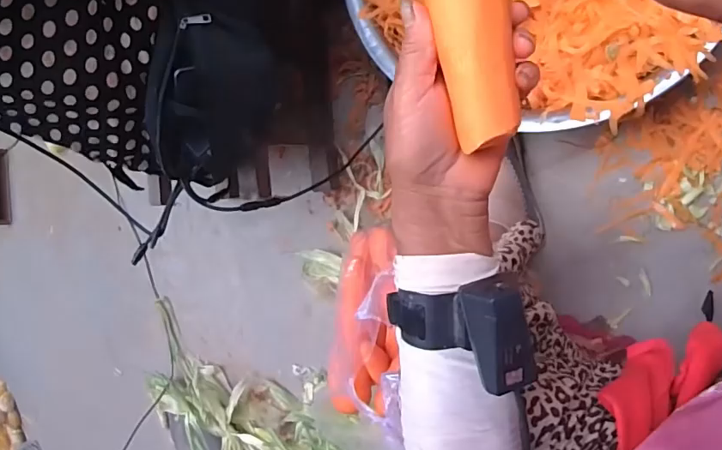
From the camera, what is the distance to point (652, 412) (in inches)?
14.82

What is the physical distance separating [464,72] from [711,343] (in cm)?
37.9

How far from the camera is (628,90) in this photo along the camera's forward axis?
51.1 cm

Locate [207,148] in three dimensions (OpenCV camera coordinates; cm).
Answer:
(-18.0, -8.0, 58.7)

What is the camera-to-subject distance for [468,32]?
0.258 metres

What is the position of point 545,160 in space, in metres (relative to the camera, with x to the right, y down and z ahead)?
(0.261, -0.091, 0.713)

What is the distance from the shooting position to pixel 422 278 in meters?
0.315

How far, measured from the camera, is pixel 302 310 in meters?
1.006

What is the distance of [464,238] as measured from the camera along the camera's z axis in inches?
12.03

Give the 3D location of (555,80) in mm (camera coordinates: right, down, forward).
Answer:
(219, -164, 552)

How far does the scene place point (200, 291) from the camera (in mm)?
1145

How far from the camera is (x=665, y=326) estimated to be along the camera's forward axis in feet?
2.140

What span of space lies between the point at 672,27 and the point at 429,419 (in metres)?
0.477

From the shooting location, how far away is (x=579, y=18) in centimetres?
51.4

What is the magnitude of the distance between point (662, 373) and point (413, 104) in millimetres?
345
